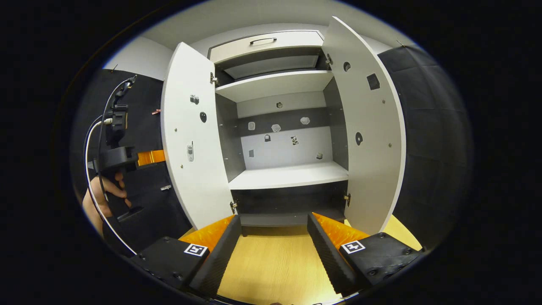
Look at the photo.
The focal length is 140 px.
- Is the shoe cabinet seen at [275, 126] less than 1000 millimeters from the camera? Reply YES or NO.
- YES.
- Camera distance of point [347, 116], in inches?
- Roughly 15.4 inches from the viewpoint.
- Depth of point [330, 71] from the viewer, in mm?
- About 411 millimeters from the camera.
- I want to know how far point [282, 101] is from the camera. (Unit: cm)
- I'd say 72.0 centimeters.
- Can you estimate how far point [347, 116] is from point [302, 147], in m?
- That's roughly 0.390 meters.
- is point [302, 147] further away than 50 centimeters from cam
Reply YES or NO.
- YES.
